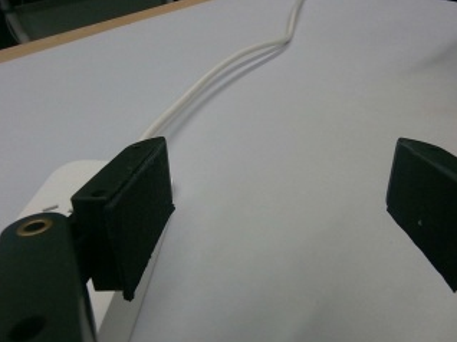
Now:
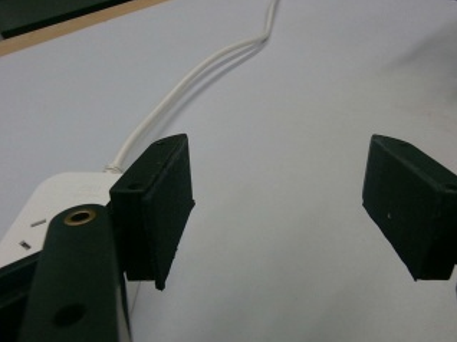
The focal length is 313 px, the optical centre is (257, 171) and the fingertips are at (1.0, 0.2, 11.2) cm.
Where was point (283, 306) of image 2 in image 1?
[300, 312]
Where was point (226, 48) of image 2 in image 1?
[247, 48]
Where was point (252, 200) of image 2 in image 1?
[264, 202]
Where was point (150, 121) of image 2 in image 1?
[165, 118]
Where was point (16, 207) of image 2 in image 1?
[30, 196]
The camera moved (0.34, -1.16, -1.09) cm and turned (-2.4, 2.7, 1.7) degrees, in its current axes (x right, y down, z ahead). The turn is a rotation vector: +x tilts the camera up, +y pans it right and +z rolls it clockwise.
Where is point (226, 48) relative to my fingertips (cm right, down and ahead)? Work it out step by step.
Same point in image 1: (247, 48)
Lens distortion: small
Without the rotation = (247, 48) rotated by (2.4, -2.7, -1.7) degrees = (228, 33)
Shift in y = 33 - 48 = -15 px
Pixels from centre = 33 - 171 = -138 px
Depth = (focal length * move down - pixels from centre * move ahead) / shift = (313 * (-1.16) - (-138) * (-1.09)) / (-15) = (-363.08 - 150.42) / (-15) = -513.5 / (-15) = 34.2 cm
Right of the camera = (x - centre x) * depth / focal length = (226 - 257) * 34.2 / 313 = -3.4 cm
Down from the camera = (y - centre y) * depth / focal length = (48 - 171) * 34.2 / 313 = -13.4 cm
From the fingertips = (right, down, depth) - fingertips = (-3.4, -13.4, 34.2) - (1.0, 0.2, 11.2) = (-4.4, -13.6, 23.0) cm
Would closing now pinch that exact spot? no
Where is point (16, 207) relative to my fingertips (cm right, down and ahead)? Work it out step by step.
Same point in image 1: (30, 196)
Lens distortion: small
Without the rotation = (30, 196) rotated by (2.4, -2.7, -1.7) degrees = (8, 191)
Shift in y = 191 - 207 = -16 px
Pixels from centre = 191 - 171 = 20 px
Depth = (focal length * move down - pixels from centre * move ahead) / shift = (313 * (-1.16) - 20 * (-1.09)) / (-16) = (-363.08 - (-21.8)) / (-16) = -341.28 / (-16) = 21.3 cm
Right of the camera ~ -16.6 cm
Down from the camera ~ 2.5 cm
From the fingertips = (right, down, depth) - fingertips = (-16.6, 2.5, 21.3) - (1.0, 0.2, 11.2) = (-17.6, 2.3, 10.1) cm
Would closing now pinch that exact spot? no
